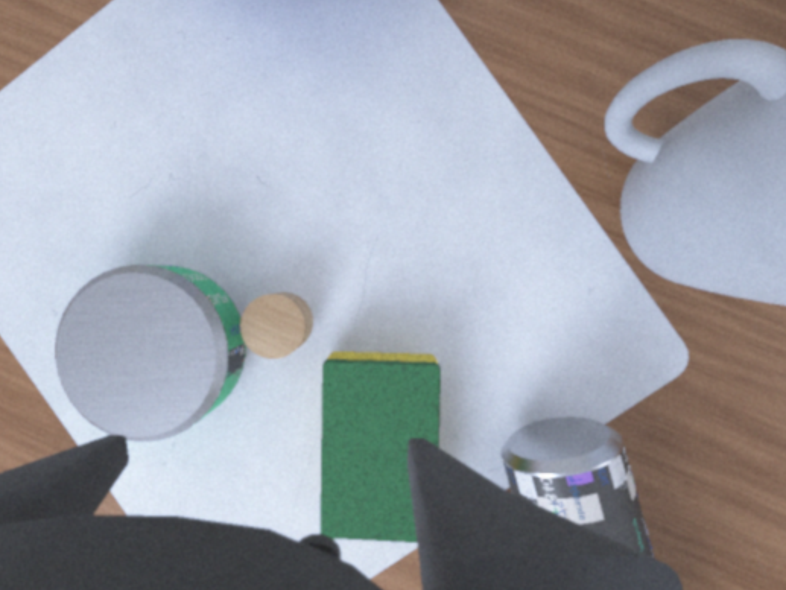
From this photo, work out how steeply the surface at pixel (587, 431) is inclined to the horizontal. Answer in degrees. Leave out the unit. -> 90
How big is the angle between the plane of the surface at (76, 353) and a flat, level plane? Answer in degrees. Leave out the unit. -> 0
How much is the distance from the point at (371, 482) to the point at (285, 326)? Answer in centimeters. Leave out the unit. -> 8.5
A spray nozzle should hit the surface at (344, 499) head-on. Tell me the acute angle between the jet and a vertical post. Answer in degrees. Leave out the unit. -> 0
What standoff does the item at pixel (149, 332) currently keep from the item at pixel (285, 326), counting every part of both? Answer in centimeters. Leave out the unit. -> 0.5
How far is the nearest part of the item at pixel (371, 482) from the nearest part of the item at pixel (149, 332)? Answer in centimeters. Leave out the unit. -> 4.4
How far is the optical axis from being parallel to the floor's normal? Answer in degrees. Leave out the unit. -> 3
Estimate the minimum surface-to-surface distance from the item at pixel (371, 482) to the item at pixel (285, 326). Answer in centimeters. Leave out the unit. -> 1.4
